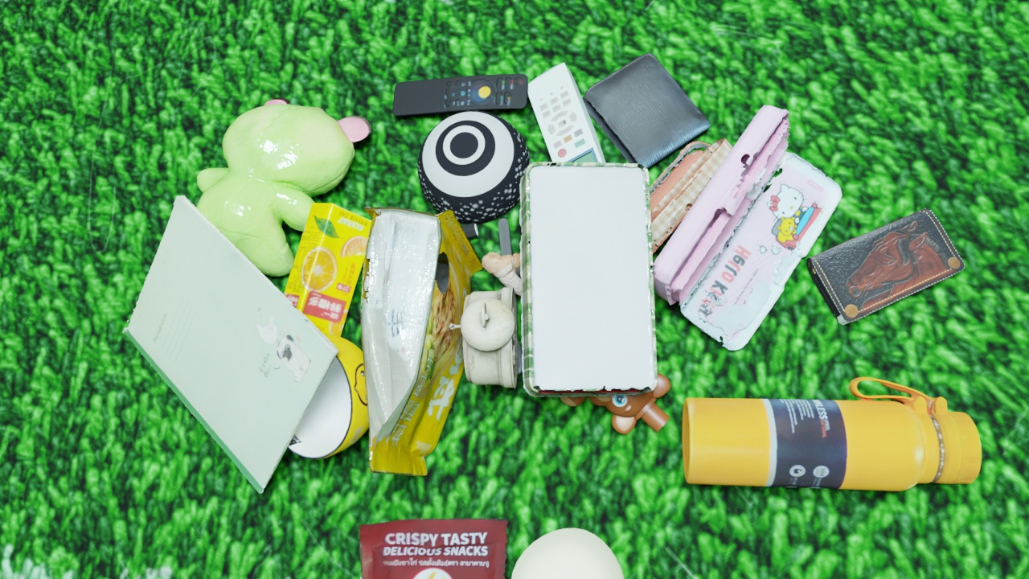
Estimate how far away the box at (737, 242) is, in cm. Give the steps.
Edge pixels: (787, 112), (658, 294)
Real size ~ 21.1 cm
Size in pixels = sqrt((787 - 658)**2 + (294 - 112)**2) = 223 px
Focal length ~ 740 px
Depth = focal length * real size / size in pixels = 740 * 21.1 / 223 = 70.0 cm
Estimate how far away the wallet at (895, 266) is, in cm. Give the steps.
Edge pixels: (821, 295), (947, 236)
Real size ~ 13.2 cm
Size in pixels = sqrt((947 - 821)**2 + (295 - 236)**2) = 139 px
Depth = focal length * real size / size in pixels = 740 * 13.2 / 139 = 70.3 cm
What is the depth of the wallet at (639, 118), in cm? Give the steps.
Edge pixels: (612, 73), (674, 151)
Real size ~ 10.4 cm
Size in pixels = sqrt((674 - 612)**2 + (151 - 73)**2) = 100 px
Depth = focal length * real size / size in pixels = 740 * 10.4 / 100 = 77.0 cm
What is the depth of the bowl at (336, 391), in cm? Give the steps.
Edge pixels: (353, 343), (312, 459)
Real size ~ 11.8 cm
Size in pixels = sqrt((353 - 312)**2 + (459 - 343)**2) = 123 px
Depth = focal length * real size / size in pixels = 740 * 11.8 / 123 = 71.0 cm
